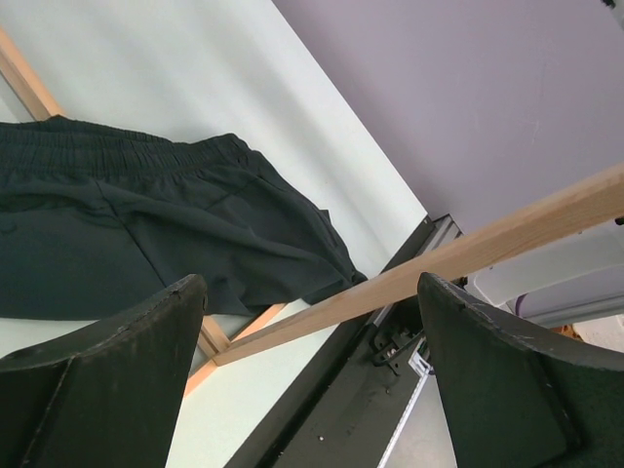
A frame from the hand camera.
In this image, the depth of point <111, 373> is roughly 3.2 in.
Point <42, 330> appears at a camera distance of 13.5 in.
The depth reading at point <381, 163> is 31.0 in.
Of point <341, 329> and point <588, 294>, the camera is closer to point <341, 329>.
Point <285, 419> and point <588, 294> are 26.4 in apart.
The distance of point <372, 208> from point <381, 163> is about 5.1 in.
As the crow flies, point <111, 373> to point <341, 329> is 19.4 in.
